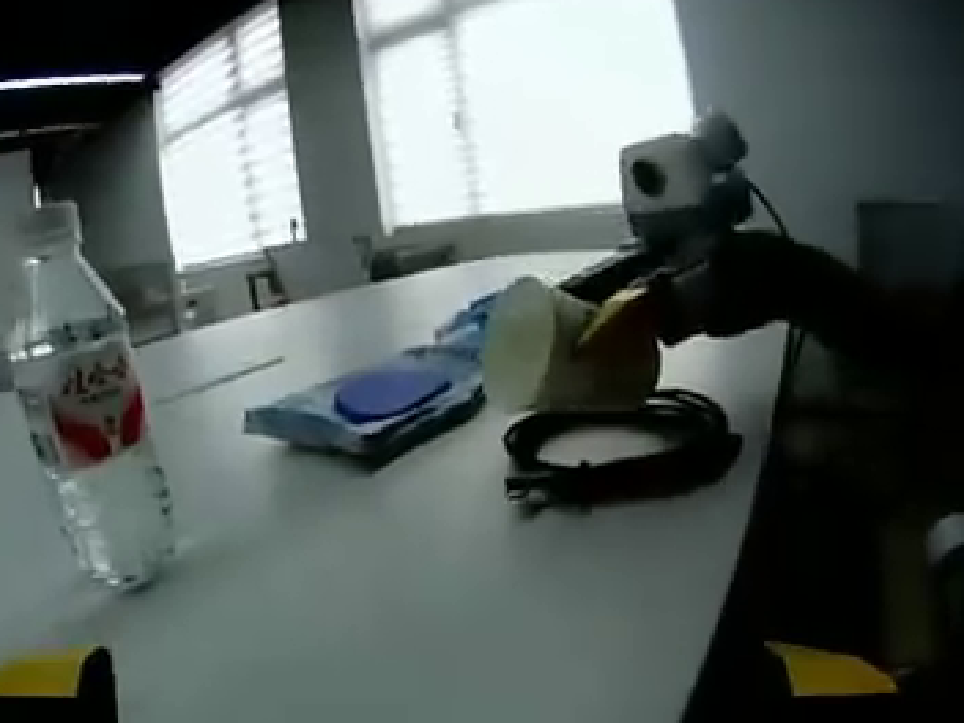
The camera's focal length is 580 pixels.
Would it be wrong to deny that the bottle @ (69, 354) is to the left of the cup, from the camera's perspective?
yes
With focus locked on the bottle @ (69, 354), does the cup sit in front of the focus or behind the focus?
behind the focus
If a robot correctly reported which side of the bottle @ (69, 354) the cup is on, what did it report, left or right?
right
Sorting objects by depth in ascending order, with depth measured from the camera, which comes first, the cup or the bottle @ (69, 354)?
the bottle
